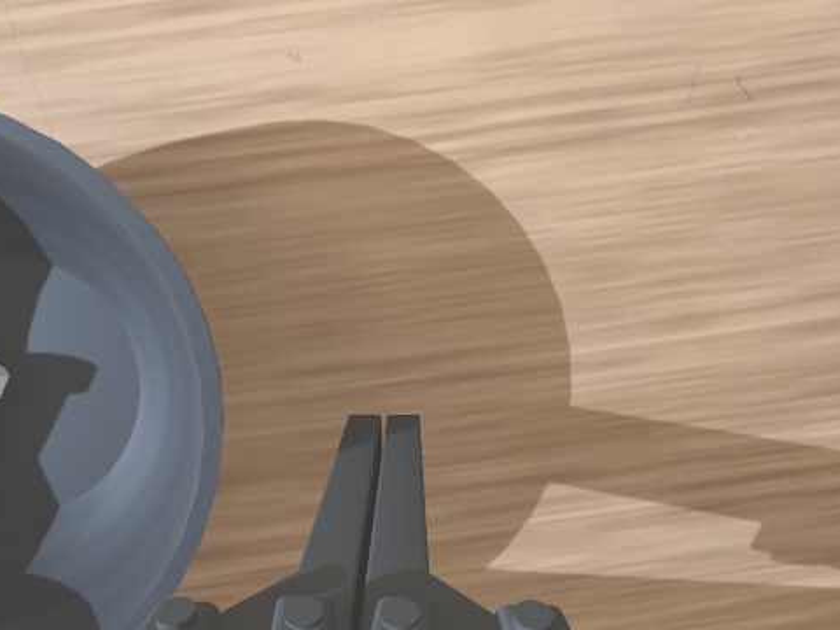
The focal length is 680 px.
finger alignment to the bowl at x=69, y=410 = 64 mm to the left, then 3 mm up.
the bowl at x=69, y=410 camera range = 138 mm.
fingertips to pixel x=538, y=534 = 32 mm to the right, then 26 mm down, then 8 mm forward.
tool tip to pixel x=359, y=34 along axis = 34 mm.
